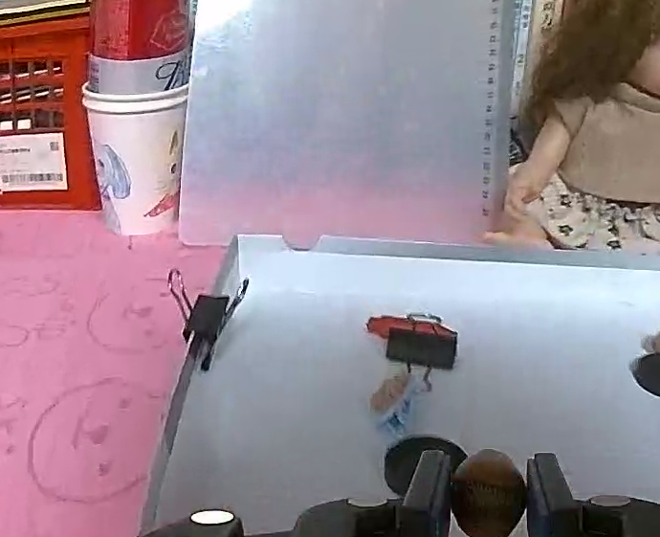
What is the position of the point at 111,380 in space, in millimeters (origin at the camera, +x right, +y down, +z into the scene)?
(-105, 51, 324)

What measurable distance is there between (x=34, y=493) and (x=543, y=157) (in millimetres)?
381

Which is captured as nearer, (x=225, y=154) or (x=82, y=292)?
(x=82, y=292)

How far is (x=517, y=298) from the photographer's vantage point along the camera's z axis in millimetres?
393

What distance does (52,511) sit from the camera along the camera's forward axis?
0.807 ft

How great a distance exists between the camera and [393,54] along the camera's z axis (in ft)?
1.541

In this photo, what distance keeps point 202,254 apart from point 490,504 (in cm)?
33.7

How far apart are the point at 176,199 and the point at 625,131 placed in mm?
309

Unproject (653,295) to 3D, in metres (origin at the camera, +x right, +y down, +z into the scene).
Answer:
(0.191, 0.015, 0.393)

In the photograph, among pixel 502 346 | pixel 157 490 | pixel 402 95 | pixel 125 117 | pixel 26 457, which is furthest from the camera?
pixel 402 95

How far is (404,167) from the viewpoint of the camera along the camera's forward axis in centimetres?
47.2

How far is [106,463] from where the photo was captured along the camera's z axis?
0.894 ft

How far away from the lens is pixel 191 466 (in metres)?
0.256

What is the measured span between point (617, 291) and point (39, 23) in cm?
42.1

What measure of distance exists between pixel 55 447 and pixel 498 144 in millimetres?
343

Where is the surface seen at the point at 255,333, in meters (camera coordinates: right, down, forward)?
(-0.038, 0.032, 0.357)

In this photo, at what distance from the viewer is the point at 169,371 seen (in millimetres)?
332

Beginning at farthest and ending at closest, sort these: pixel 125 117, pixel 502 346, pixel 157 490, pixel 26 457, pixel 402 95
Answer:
pixel 402 95 > pixel 125 117 > pixel 502 346 > pixel 26 457 > pixel 157 490

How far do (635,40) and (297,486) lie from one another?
33.8cm

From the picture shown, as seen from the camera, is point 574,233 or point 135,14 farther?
point 574,233

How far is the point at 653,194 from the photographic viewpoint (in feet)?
1.514

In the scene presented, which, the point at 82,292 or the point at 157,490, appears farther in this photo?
the point at 82,292

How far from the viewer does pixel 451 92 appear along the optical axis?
1.556 feet
